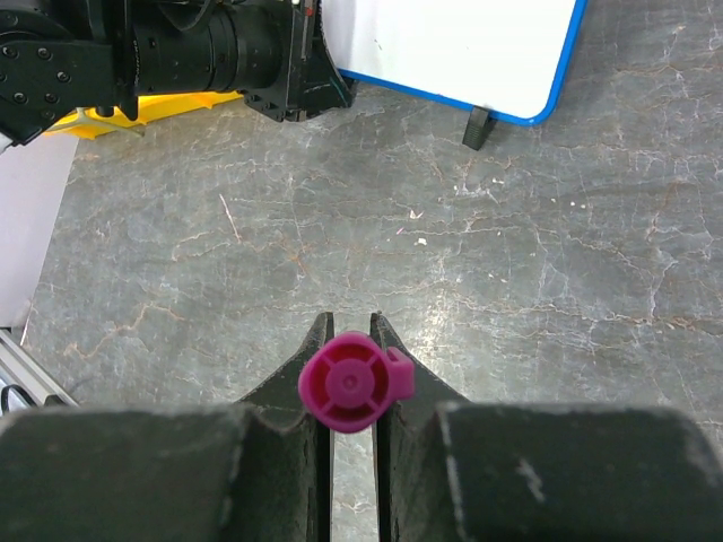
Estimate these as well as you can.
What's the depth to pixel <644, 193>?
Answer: 29.4 cm.
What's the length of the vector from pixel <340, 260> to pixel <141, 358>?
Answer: 30.6 cm.
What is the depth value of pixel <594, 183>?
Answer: 31.0 cm.
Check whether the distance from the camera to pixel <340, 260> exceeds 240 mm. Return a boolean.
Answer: True
